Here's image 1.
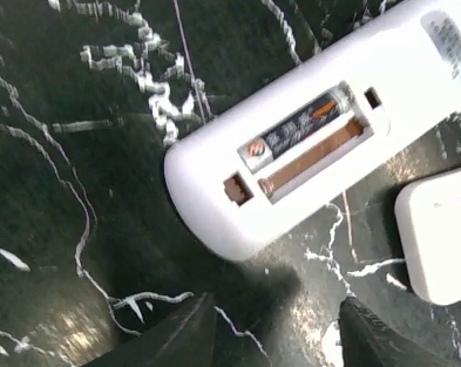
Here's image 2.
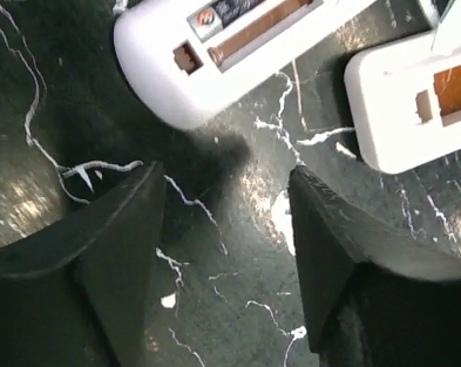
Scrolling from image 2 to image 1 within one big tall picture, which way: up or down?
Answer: up
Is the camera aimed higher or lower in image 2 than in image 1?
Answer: lower
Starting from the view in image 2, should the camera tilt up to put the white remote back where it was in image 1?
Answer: yes
